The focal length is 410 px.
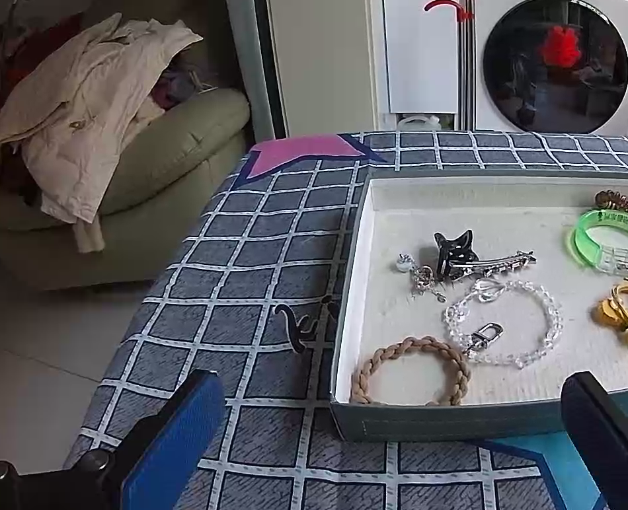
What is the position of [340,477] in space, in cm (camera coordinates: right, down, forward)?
(0.9, 10.4, 17.1)

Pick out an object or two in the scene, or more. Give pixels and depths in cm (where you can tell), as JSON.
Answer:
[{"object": "sofa", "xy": [123, 182], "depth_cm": 90.1}, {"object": "clear bead bracelet", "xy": [504, 327]}, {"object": "brown coil tie", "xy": [626, 205]}, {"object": "braided tan bracelet", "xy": [411, 380]}, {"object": "green bangle", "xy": [619, 242]}, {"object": "shallow grey-green tray", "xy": [520, 417], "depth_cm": 14.9}]

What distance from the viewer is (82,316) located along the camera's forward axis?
3.974ft

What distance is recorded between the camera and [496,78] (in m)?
1.116

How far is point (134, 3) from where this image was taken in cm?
117.4

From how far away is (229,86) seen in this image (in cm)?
116.7

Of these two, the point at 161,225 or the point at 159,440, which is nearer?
the point at 159,440

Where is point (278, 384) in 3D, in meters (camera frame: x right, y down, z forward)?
(-0.022, 0.072, 0.222)

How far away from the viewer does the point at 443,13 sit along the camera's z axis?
3.536 ft

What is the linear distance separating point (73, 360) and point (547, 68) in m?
1.729

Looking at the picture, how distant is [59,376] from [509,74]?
168.1cm

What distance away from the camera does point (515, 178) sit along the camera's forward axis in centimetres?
30.0

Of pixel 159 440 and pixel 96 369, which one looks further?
pixel 96 369

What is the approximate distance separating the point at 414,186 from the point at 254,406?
21.3 centimetres

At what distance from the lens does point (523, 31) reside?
0.996 metres

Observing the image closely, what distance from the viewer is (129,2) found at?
1.178 meters

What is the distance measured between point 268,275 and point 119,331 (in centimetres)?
101.6

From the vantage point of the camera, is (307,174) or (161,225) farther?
(161,225)
